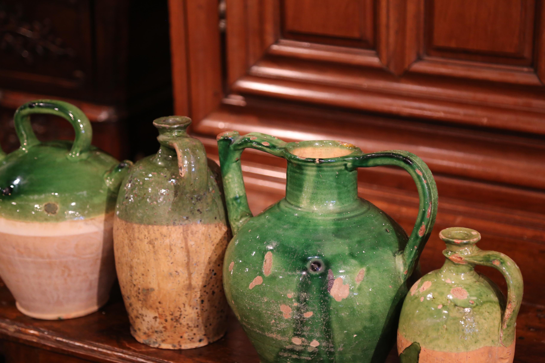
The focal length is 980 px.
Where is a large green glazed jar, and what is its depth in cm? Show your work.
Location: (173, 243)
Edges: (171, 116), (174, 347)
Span in the image = √((174 − 171)² + (347 − 116)²) = 231 px
Physical span ≈ 34.6 cm
Depth = focal length × physical span / span in the image = 980 × 34.6 / 231 = 146.8 cm
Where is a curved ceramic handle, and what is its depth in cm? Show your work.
Location: (423, 192)
Edges: (397, 150), (412, 272)
Span in the image = √((412 − 397)² + (272 − 150)²) = 123 px
Physical span ≈ 16.7 cm
Depth = focal length × physical span / span in the image = 980 × 16.7 / 123 = 133.1 cm
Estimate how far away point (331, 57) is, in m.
1.858
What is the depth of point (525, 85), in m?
1.693
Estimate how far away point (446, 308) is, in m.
1.276
